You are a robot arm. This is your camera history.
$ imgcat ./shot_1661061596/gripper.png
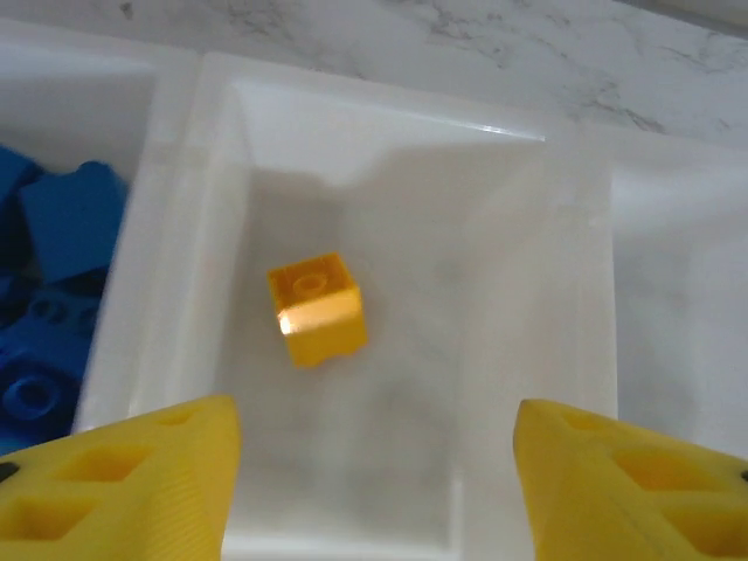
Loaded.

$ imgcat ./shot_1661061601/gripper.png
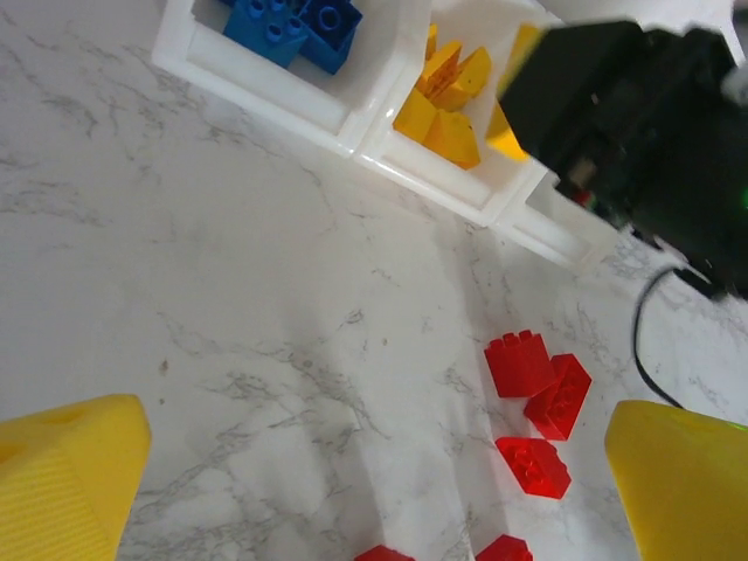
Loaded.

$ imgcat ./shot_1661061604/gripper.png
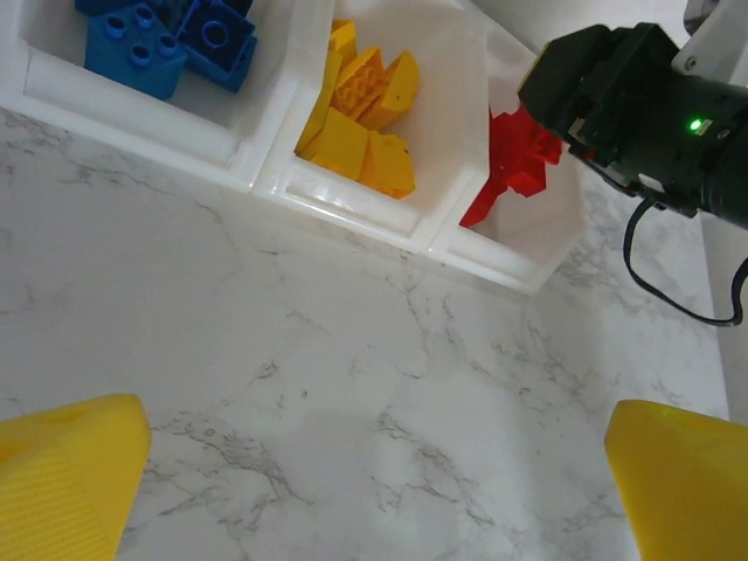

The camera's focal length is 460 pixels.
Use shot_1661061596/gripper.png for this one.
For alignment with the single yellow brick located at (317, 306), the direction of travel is left.
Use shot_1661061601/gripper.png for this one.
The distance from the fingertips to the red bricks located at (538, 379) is 26.6 cm.
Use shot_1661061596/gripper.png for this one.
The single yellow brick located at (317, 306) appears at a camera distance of 17.0 cm.
